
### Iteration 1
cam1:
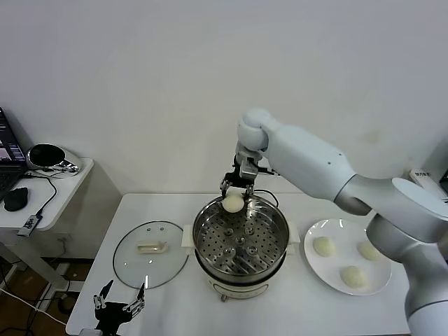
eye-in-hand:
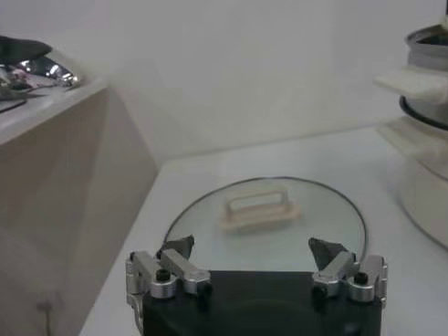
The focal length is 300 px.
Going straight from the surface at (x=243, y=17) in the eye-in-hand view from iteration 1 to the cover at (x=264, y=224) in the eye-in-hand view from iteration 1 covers 40 cm.
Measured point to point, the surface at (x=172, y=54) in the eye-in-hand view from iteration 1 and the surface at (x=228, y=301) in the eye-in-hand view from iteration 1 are 56 cm apart.

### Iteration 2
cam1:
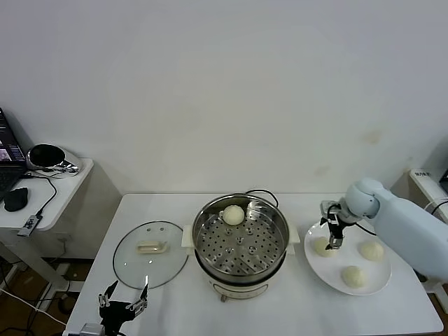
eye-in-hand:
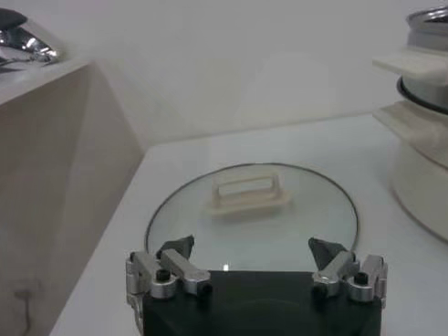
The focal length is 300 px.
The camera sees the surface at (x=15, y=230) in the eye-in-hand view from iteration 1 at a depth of 82 cm.
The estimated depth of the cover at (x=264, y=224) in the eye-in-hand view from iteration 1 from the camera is 43 cm.
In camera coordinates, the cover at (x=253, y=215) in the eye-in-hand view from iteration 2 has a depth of 41 cm.
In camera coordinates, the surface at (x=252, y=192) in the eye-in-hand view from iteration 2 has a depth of 39 cm.
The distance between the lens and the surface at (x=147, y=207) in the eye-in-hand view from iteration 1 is 54 cm.
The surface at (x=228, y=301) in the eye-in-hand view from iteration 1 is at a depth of 14 cm.
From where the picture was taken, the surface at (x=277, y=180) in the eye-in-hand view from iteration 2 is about 39 cm away.
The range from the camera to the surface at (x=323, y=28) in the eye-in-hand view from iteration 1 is 57 cm.
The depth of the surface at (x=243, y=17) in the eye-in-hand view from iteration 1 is 57 cm.
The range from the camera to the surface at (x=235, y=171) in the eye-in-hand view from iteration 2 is 51 cm.
